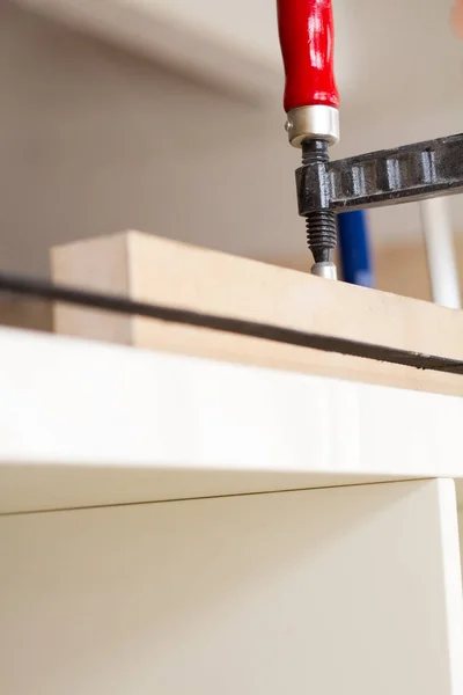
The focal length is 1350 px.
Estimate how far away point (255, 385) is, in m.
0.443
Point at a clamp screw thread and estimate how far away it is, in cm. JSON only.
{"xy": [320, 217], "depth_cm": 59.6}
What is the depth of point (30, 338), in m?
0.390
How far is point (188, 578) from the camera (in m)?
0.551
